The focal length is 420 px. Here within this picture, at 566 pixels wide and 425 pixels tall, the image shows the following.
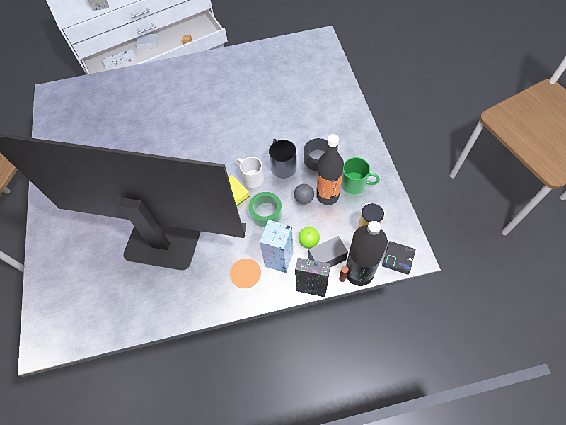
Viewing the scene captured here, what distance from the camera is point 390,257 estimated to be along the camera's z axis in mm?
1272

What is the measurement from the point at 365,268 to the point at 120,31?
1.960m

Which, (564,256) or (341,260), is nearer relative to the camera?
(341,260)

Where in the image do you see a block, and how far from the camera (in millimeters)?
(329, 252), 1247 millimeters

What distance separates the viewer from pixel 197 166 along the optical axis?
2.978ft

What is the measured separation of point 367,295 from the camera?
6.322 feet

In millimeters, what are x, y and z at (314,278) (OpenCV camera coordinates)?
(84, 176, 1129)

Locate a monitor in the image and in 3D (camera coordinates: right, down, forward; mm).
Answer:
(136, 193), at (-372, -49, 1077)

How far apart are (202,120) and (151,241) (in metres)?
0.534

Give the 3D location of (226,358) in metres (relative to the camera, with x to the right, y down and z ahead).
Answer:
(-0.245, 0.625, 1.825)

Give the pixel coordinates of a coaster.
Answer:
[245, 273]

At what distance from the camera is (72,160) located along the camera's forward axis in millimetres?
989

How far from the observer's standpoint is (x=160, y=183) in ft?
3.295

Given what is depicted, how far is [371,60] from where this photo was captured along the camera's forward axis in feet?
8.615

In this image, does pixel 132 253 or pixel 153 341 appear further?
pixel 132 253

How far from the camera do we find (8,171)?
5.817ft

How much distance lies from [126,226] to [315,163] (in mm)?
657

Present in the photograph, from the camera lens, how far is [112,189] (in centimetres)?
108.5

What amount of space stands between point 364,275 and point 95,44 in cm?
197.7

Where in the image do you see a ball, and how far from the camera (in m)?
(303, 193), 1.349 m

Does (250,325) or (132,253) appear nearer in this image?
(132,253)
